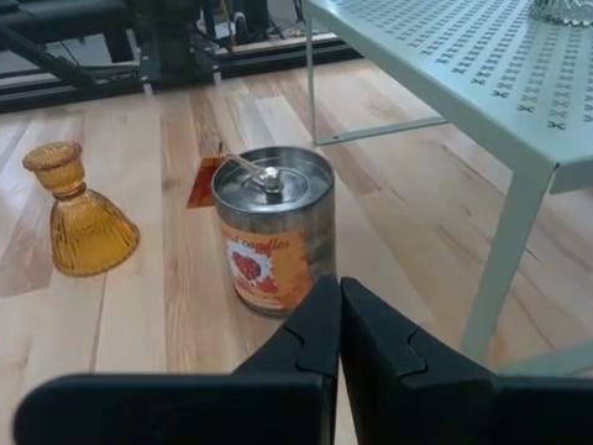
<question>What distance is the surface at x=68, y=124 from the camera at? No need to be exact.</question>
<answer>548mm</answer>
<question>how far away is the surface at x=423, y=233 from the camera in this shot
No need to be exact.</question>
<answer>328mm</answer>
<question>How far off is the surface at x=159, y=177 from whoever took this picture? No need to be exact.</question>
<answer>424mm</answer>
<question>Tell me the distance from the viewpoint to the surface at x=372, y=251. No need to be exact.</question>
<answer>316mm</answer>
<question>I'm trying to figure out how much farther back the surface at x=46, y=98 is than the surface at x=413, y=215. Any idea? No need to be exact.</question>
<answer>252mm</answer>
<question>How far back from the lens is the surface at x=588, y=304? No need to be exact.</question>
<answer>261mm</answer>
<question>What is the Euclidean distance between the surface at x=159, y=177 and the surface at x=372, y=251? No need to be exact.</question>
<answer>240mm</answer>
